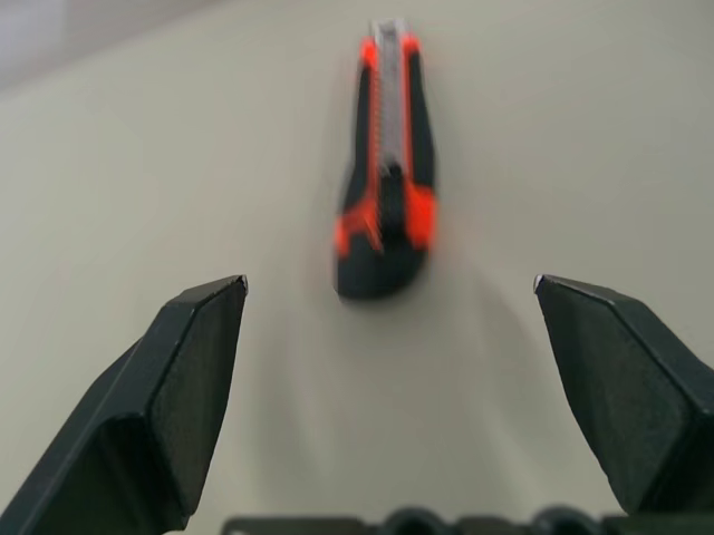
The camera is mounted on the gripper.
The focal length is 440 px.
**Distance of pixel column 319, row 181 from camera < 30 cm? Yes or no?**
yes

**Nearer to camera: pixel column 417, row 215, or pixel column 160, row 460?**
pixel column 160, row 460

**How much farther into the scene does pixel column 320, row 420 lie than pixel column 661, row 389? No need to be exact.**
approximately 9 cm

